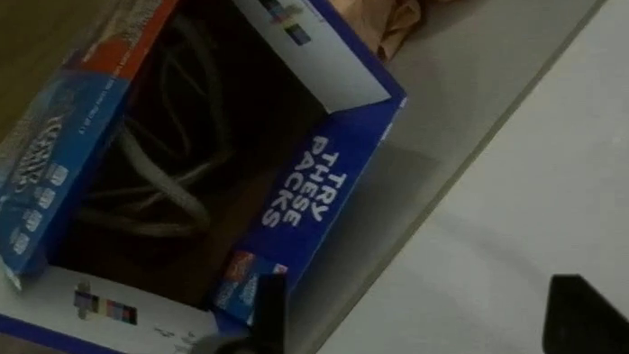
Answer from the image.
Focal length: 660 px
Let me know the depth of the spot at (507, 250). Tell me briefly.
About 401 millimeters.
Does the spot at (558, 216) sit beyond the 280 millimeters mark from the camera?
yes
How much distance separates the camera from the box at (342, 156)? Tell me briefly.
The camera is 456 millimeters from the box at (342, 156).
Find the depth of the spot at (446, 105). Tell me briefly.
The spot at (446, 105) sits about 558 millimeters away.
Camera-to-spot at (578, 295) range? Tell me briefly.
Somewhere near 153 millimeters.
